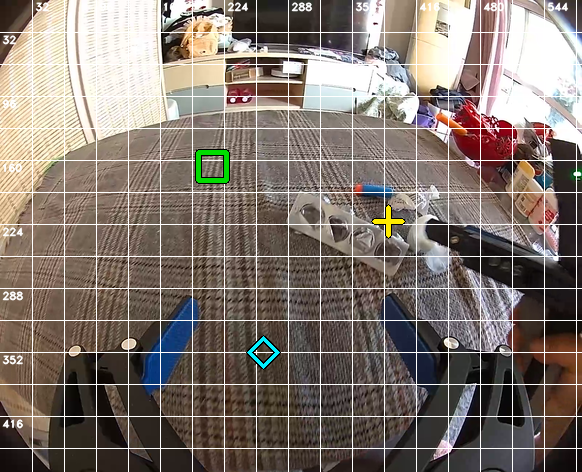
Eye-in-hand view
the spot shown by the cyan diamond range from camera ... 13.5 centimeters.
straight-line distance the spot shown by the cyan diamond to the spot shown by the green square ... 23.1 centimeters.
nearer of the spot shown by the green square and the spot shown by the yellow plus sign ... The spot shown by the yellow plus sign.
